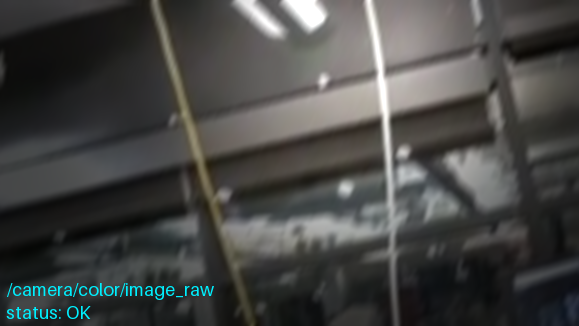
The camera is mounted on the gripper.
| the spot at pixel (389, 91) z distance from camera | 3.50 m. |
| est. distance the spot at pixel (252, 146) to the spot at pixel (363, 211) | 0.61 m. |
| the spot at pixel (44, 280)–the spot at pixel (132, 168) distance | 0.72 m. |
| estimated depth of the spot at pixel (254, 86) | 3.65 m. |
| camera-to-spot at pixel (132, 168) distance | 3.70 m. |
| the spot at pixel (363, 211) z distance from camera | 3.56 m. |
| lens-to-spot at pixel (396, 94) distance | 3.49 m. |
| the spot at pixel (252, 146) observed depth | 3.59 m. |
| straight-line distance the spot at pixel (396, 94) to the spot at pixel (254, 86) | 0.69 m. |
